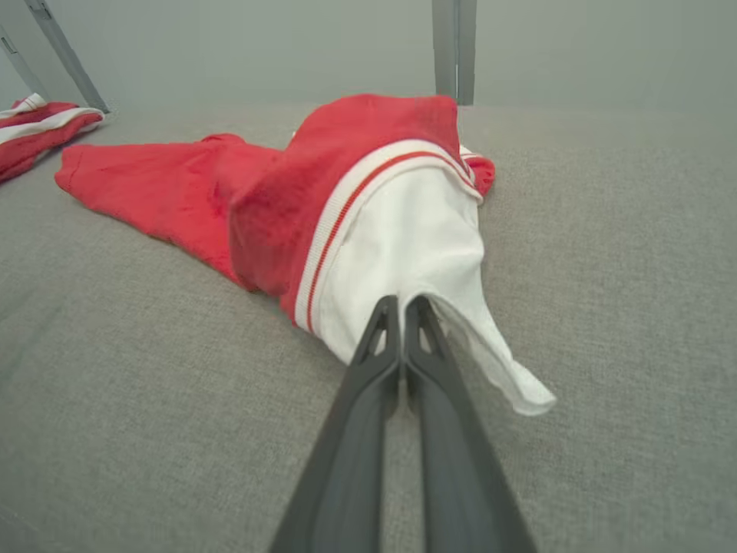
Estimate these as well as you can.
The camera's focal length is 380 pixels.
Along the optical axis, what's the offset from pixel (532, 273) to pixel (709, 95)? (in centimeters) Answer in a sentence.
The extra depth of pixel (709, 95) over pixel (532, 273) is 28.2 cm.
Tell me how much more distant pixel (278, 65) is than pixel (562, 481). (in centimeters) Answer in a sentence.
From the camera, pixel (278, 65) is more distant than pixel (562, 481) by 58.1 cm.
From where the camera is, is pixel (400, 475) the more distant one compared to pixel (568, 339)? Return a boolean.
false
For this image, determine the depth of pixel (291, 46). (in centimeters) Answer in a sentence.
As far as I can tell, pixel (291, 46) is 69.3 cm from the camera.
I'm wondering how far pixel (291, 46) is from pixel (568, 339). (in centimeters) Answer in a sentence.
A string stretched from pixel (568, 339) to pixel (291, 46) would measure 72.4 cm.
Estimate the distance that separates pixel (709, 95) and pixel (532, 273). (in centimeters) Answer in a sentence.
The vector from pixel (709, 95) to pixel (532, 273) has a length of 55.0 cm.
